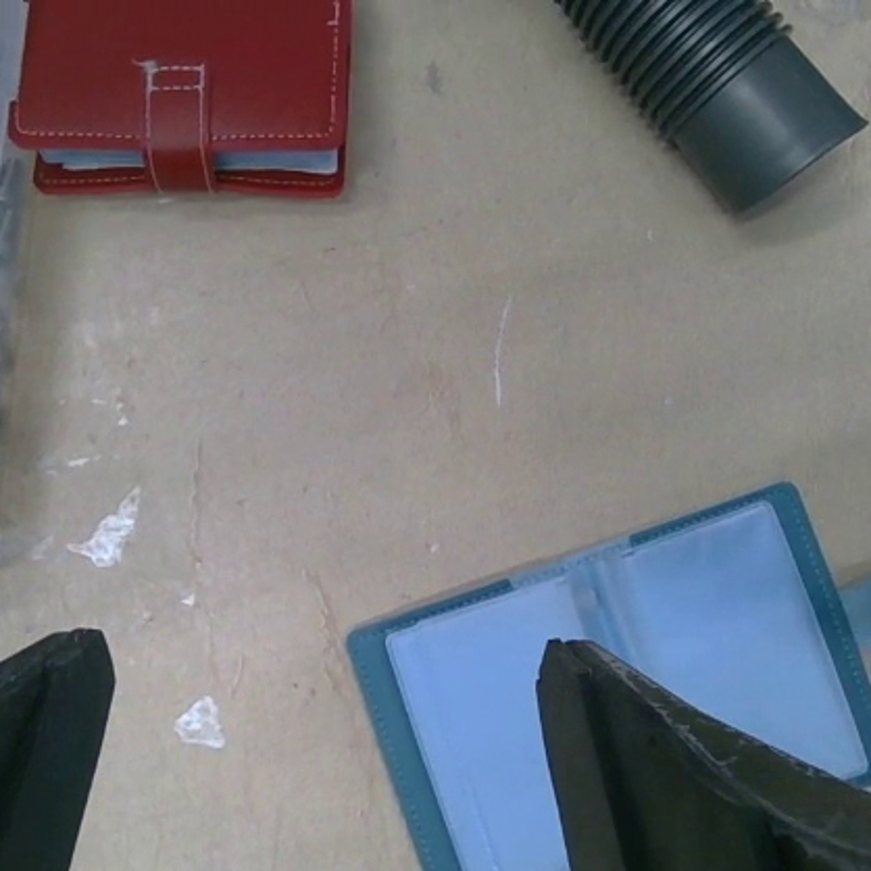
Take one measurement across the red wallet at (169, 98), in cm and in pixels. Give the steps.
Physical size ≈ 10.2 cm
Endpoints: (17, 98), (346, 98)
Size in the image = 346 - 17 = 329 px
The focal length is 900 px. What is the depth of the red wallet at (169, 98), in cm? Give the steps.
Distance = focal length * physical size / size in the image = 900 * 10.2 / 329 = 27.9 cm
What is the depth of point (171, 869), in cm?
30.2
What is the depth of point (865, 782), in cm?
29.5
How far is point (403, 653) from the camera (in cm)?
29.5
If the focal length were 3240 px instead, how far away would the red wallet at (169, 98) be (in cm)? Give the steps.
Distance = focal length * physical size / size in the image = 3240 * 10.2 / 329 = 100.4 cm
